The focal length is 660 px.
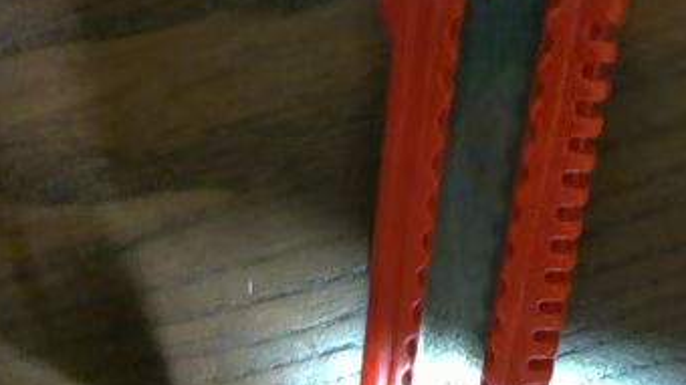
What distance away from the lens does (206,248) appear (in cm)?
9.6

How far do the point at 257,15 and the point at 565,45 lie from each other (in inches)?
1.48

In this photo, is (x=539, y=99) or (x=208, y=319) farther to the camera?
(x=208, y=319)

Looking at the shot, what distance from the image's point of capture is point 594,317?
3.35 inches

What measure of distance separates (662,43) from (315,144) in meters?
0.045

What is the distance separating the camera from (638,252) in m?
0.081

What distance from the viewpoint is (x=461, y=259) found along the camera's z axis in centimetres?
8.7

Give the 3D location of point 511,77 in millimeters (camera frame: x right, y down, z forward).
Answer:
(21, -14, 79)

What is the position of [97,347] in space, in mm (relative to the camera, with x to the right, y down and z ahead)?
(-36, 24, 105)

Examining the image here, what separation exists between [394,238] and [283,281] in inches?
0.81

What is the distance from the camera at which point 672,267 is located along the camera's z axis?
80 millimetres

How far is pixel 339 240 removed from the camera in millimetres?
91

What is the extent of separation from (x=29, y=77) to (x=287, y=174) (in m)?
0.036

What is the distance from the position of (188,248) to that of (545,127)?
52mm

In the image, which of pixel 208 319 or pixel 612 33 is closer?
pixel 612 33

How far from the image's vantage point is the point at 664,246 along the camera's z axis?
0.262 ft

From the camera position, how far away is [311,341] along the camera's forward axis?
9.6 cm

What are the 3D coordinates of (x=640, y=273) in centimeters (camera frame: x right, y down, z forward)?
(4.0, 1.1, 8.2)

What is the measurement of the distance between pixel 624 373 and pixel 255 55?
6.6cm

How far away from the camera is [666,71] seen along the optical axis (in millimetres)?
74
